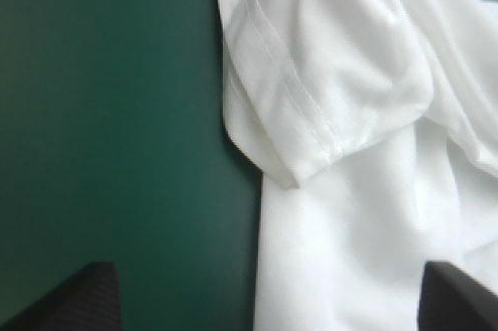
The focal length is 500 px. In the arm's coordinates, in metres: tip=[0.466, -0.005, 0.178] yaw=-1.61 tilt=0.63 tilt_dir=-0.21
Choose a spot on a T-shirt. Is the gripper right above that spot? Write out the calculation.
T-shirt: pixel (380, 107)
Going straight down, the gripper lands at: (245, 295)
Gap right in the picture: about 0.057 m
Gap up in the picture: about 0.076 m
Picture right, in the arm's axes = (cos(yaw), sin(yaw)) = (cos(-1.61), sin(-1.61)) = (-0.039, -0.999)
Picture up, in the arm's axes = (-sin(yaw), cos(yaw)) = (0.999, -0.039)
Move = gap right * picture right + gap up * picture up = 0.057 * (-0.039, -0.999) + 0.076 * (0.999, -0.039) = (0.074, -0.060) m
New position = tip + move = (0.466, -0.005) + (0.074, -0.060) = (0.540, -0.065) m
Length of the move = sqrt(0.074^2 + (-0.060)^2) = 0.095 m
Lined up (within 0.02 m)? 0.095 >= 0.02, so no
